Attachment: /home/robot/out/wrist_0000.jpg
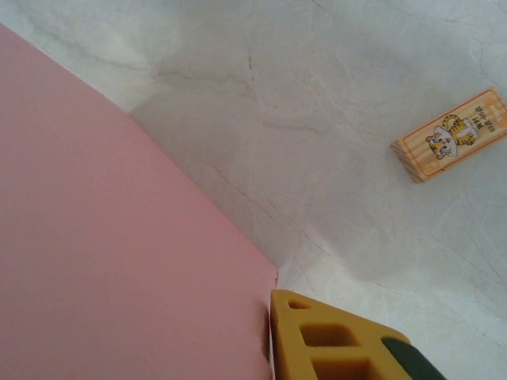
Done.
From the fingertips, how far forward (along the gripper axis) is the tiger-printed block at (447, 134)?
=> 10.4 cm
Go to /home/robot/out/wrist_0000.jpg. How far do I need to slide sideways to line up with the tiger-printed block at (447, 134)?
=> Right by 11.1 cm
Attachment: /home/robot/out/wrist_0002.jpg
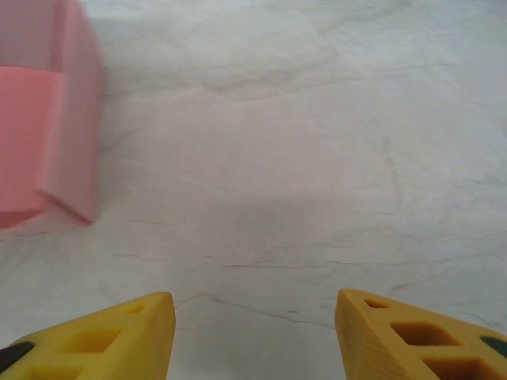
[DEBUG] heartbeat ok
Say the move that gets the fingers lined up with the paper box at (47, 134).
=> Left by 8.2 cm and up by 3.8 cm
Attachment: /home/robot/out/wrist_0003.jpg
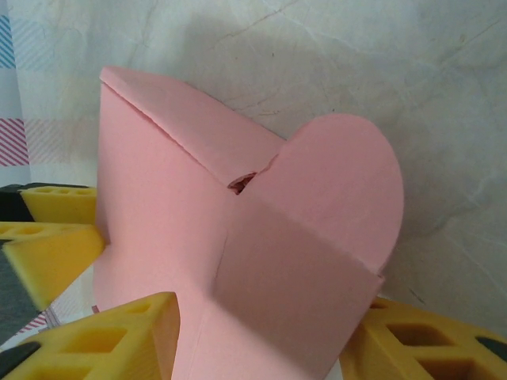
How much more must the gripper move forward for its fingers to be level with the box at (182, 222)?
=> 2.5 cm
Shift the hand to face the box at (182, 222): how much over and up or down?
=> Left by 2.5 cm and up by 1.5 cm
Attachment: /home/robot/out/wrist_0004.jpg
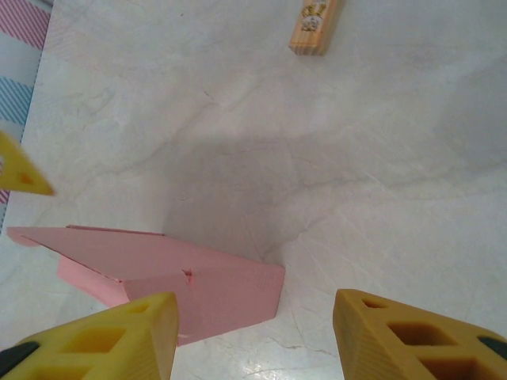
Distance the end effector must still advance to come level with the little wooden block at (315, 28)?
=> 21.3 cm
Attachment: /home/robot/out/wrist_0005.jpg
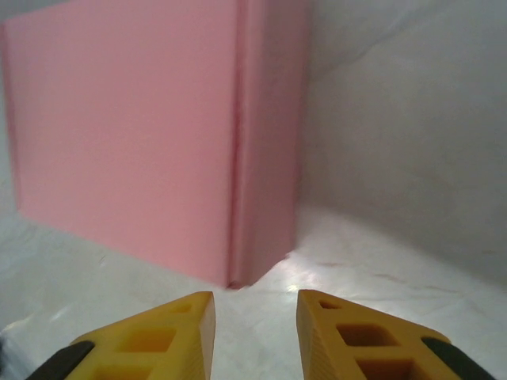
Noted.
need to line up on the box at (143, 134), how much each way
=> Left by 4.1 cm and up by 4.0 cm
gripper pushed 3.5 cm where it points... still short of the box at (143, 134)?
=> Yes
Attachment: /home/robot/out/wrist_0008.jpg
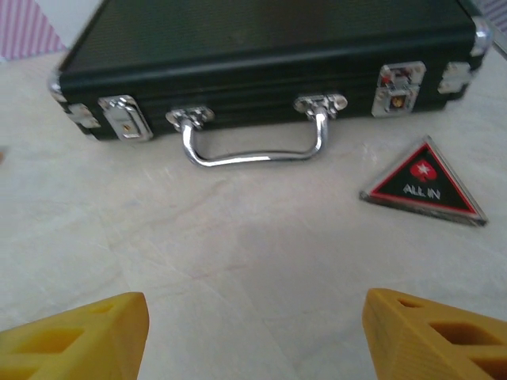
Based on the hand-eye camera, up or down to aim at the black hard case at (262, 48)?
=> Up
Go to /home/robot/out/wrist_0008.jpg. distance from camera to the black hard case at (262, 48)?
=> 20.0 cm
